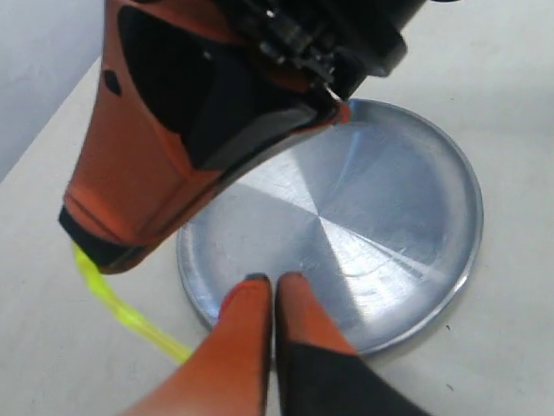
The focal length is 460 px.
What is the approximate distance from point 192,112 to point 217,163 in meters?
0.015

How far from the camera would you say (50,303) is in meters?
0.456

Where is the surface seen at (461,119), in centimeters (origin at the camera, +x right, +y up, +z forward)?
(17.4, 8.4, 44.1)

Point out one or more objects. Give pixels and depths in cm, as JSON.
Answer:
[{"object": "plate", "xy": [396, 215], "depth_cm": 40.2}, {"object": "stick", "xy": [122, 308], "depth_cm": 42.8}]

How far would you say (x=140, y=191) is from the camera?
0.131 metres

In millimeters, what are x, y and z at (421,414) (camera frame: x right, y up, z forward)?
(20, -28, 65)

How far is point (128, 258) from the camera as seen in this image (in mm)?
148

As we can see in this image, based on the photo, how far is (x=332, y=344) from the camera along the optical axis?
0.278 feet

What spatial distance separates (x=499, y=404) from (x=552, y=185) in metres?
0.179

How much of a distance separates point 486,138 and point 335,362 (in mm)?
397

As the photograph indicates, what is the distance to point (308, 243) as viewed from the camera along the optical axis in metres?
0.413

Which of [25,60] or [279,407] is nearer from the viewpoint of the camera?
[279,407]

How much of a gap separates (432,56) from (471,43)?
0.133 ft

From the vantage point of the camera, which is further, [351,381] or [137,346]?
[137,346]

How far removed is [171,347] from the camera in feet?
1.292

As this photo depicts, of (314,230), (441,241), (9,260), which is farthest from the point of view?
(9,260)

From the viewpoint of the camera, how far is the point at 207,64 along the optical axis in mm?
109

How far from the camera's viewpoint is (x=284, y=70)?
11.4cm
